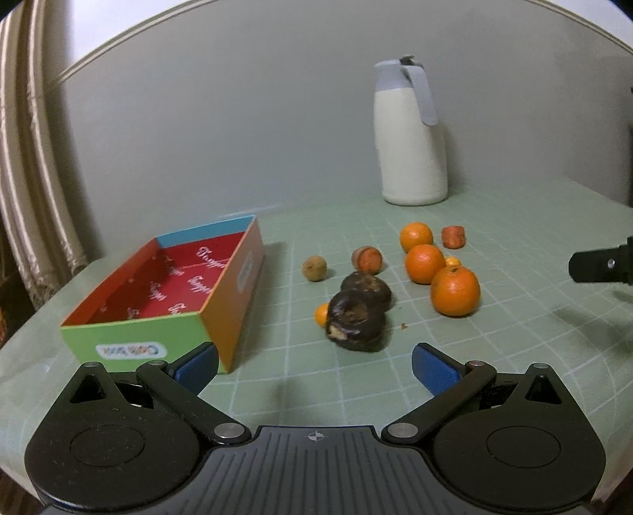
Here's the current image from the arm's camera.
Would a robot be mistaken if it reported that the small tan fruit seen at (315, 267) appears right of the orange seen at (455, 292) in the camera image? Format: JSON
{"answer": "yes"}

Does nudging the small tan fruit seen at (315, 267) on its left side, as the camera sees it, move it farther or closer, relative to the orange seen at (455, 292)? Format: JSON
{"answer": "closer"}

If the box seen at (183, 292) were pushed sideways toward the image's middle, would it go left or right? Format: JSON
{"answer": "right"}

